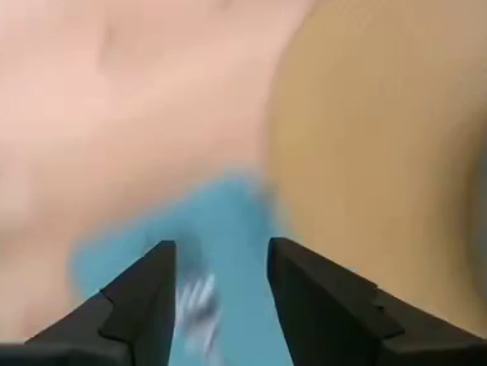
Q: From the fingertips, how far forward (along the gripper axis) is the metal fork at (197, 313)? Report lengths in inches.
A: about 4.0 in
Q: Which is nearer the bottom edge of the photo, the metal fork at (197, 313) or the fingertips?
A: the metal fork at (197, 313)
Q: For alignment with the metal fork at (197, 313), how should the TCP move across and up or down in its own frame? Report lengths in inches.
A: left 0.2 in, then down 3.8 in
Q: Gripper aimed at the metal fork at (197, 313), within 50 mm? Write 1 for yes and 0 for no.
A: 0
